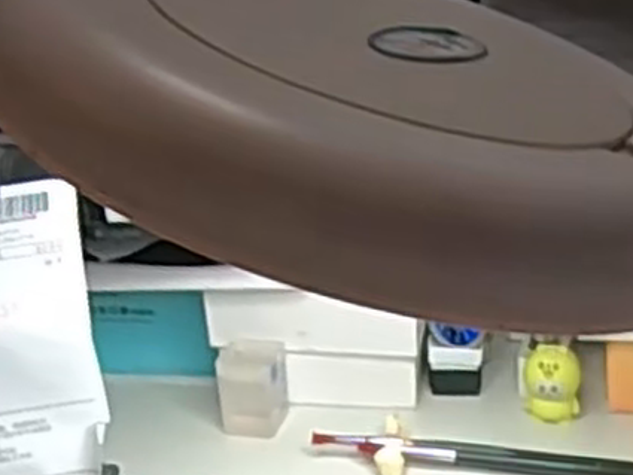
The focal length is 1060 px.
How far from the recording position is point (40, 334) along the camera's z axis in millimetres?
504

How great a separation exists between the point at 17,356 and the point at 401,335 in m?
0.232

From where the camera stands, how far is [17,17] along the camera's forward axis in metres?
0.280

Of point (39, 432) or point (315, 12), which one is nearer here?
point (315, 12)

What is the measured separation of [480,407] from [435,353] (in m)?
0.043

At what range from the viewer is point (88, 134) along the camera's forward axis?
24.3cm

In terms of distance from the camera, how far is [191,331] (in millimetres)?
735

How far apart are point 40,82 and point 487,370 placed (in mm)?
490

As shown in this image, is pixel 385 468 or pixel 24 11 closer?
pixel 24 11

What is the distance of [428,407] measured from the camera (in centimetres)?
66.5

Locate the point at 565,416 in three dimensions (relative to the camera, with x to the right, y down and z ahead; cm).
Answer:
(14.8, 10.6, 62.4)

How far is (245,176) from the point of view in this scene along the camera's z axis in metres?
0.227

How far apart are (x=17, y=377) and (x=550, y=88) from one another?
12.11 inches

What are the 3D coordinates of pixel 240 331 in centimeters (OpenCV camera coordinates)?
(-4.6, 5.7, 65.8)

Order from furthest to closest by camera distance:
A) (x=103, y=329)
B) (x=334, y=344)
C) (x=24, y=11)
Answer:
(x=103, y=329)
(x=334, y=344)
(x=24, y=11)

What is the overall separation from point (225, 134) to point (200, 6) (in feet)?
0.228

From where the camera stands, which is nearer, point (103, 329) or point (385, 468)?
point (385, 468)

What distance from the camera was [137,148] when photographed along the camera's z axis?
0.237 m

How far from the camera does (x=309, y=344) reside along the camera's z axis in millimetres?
649

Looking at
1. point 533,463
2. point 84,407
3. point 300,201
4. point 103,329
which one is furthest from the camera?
point 103,329

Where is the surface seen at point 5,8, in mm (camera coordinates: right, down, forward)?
(-83, -61, 288)

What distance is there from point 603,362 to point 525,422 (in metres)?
0.060

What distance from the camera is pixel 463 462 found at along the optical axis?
586 millimetres
